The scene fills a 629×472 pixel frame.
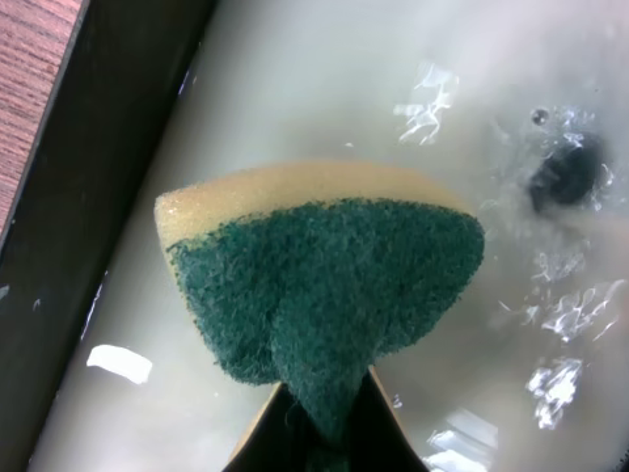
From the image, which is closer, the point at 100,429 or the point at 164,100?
the point at 164,100

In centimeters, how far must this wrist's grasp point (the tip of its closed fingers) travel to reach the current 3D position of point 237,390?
4.4

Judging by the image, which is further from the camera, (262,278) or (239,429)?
(239,429)

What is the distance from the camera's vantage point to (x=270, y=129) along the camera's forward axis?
0.115 meters

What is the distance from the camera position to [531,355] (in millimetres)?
127

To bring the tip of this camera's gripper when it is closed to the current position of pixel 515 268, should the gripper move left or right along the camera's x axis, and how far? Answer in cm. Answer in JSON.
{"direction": "right", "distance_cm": 5.6}

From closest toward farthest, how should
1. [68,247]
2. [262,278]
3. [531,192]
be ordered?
[262,278], [68,247], [531,192]

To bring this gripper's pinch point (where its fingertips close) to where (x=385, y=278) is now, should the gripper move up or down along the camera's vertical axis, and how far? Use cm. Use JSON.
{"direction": "up", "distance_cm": 2.7}

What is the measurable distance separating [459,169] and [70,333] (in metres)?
0.116

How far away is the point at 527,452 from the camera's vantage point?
134 mm

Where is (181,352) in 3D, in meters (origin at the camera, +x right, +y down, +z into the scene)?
(-0.039, 0.034, 0.126)

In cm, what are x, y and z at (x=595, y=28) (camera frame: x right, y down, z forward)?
(7.5, -5.6, 11.0)

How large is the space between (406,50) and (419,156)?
2.8 centimetres

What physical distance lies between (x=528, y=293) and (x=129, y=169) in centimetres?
11.6

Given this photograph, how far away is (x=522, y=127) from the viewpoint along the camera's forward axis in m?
0.115

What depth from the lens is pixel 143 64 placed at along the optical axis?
9.1 centimetres

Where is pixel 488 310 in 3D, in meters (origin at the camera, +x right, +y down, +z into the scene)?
(0.052, 0.022, 0.125)

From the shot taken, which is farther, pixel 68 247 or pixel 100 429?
pixel 100 429

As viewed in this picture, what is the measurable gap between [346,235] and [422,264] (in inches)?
0.63

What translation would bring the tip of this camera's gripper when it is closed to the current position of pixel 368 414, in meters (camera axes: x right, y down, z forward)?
(0.006, -0.005, -0.026)

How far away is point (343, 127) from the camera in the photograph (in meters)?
0.115

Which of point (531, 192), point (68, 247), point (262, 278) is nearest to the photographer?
point (262, 278)

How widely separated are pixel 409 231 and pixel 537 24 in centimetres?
8.0

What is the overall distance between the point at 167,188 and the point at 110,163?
0.069 ft

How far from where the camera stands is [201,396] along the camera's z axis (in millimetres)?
129

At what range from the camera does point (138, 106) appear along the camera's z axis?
0.319 ft

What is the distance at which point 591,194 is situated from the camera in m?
0.118
